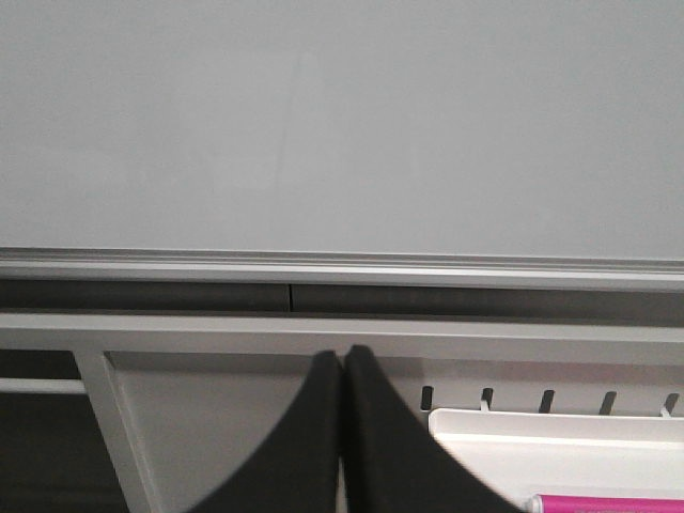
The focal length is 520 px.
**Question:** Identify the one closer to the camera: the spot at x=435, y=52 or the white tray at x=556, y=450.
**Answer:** the spot at x=435, y=52

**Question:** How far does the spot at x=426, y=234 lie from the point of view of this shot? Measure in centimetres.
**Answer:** 30 centimetres

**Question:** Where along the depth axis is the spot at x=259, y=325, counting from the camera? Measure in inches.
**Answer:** 13 inches

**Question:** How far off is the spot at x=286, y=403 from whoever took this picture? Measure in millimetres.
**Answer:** 375 millimetres

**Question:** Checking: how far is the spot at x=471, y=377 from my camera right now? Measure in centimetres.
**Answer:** 36 centimetres

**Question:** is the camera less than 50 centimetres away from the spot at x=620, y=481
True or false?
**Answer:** true

